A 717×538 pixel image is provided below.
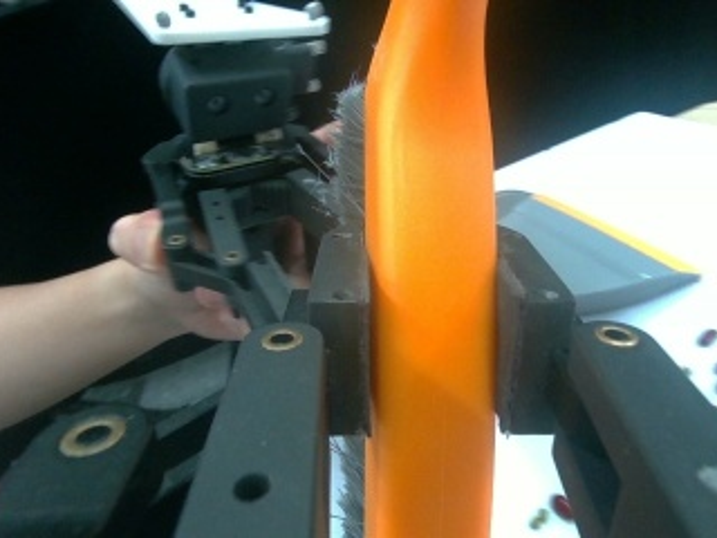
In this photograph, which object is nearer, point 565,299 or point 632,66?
point 565,299

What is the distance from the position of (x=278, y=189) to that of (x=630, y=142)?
428 mm

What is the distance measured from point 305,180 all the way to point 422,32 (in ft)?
0.44

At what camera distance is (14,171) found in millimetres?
759

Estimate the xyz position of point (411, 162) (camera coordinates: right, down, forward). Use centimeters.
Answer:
(0.9, -1.7, 7.9)

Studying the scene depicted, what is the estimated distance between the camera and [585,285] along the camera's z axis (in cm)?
33.0

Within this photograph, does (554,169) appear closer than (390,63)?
No

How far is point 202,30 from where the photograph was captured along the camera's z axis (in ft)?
0.61

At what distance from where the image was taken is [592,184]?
1.449ft

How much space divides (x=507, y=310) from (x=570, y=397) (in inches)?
0.65

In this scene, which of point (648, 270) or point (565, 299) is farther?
point (648, 270)

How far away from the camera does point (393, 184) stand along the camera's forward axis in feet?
0.27

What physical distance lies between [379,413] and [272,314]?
74 mm

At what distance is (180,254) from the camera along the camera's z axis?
0.18 m

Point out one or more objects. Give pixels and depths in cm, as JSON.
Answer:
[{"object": "orange handle", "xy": [431, 256], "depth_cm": 8.1}]

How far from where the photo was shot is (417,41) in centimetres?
7.9

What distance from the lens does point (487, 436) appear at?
0.08 metres

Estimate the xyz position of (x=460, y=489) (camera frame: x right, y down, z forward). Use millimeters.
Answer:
(18, 38, 82)
